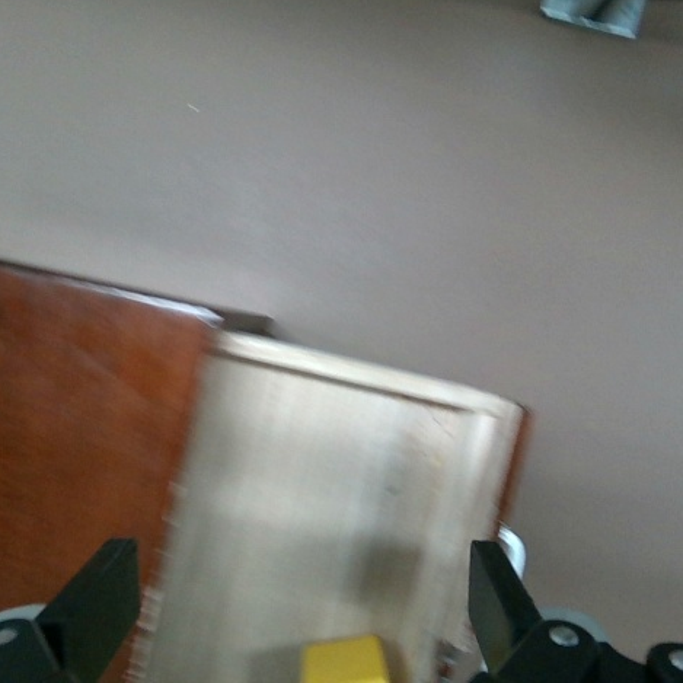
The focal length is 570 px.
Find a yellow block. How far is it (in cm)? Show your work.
Position in the image: (347, 660)
Edge pixels: (303, 658), (383, 658)
Size in pixels = 383 - 303 = 80 px
Physical size ≈ 5.2 cm
Distance from the camera = focal length * physical size / size in pixels = 570 * 5.2 / 80 = 37.0 cm
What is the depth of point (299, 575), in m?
0.37
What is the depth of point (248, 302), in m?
0.48
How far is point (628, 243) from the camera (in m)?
0.48
